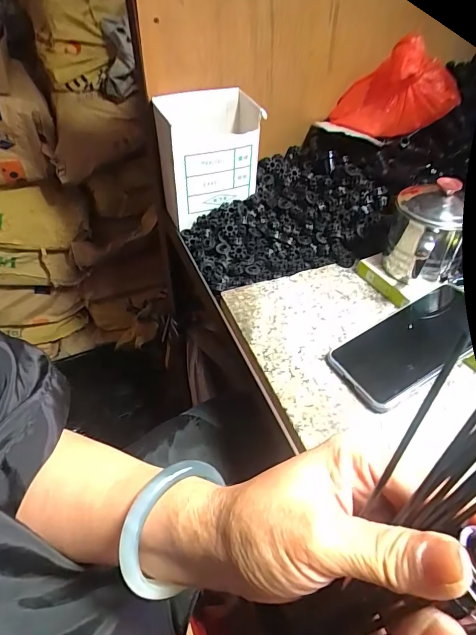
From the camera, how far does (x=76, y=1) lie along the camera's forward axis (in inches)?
30.75

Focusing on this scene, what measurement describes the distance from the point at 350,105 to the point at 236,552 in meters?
0.589

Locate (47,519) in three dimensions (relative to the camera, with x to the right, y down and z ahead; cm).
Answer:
(-10.7, 11.4, 22.2)

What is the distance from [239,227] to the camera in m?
0.505

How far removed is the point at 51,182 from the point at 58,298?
1.319ft

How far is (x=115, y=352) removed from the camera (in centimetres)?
125.0

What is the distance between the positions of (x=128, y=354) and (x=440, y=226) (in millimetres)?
1030

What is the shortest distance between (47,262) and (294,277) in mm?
812

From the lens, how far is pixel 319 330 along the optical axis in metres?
0.405

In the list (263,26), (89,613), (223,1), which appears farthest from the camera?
(263,26)

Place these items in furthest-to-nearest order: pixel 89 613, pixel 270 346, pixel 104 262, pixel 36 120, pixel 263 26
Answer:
pixel 104 262 → pixel 36 120 → pixel 263 26 → pixel 270 346 → pixel 89 613

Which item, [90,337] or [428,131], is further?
[90,337]

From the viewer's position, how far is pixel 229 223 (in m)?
0.505

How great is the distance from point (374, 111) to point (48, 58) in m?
0.737

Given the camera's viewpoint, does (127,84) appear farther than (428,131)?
Yes

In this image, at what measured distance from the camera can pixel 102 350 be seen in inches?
49.89

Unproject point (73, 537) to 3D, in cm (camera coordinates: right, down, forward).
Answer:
(-9.1, 12.2, 21.8)

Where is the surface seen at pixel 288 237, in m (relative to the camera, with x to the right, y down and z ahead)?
(0.066, -0.104, 0.513)

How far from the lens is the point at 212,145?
0.476 m

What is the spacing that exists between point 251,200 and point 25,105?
22.71 inches

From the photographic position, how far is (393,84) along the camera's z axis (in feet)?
1.612

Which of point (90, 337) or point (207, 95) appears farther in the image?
point (90, 337)

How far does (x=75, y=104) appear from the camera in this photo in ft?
2.904
